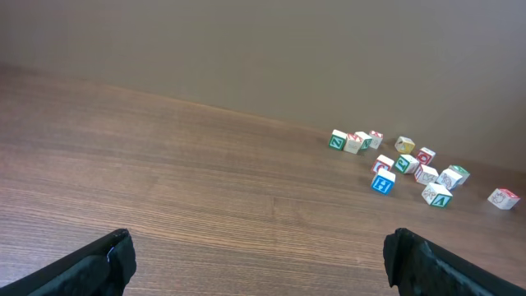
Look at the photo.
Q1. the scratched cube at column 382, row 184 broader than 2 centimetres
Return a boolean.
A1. True

